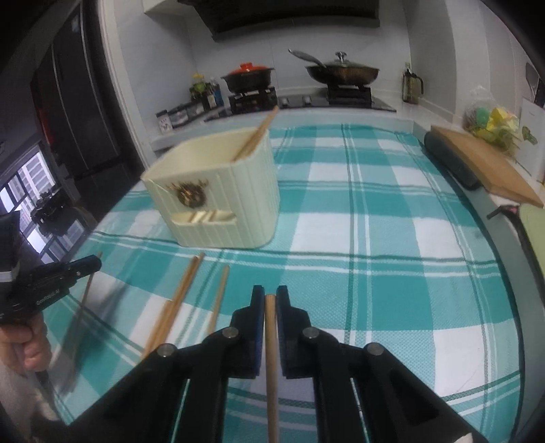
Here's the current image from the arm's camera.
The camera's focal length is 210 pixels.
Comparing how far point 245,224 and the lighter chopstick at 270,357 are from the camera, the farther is point 245,224.
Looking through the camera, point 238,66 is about 90.5 cm away.
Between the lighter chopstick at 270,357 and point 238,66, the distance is 132.4 cm.
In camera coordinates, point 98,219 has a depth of 126.0 cm.
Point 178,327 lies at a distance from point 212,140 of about 26.9 cm.
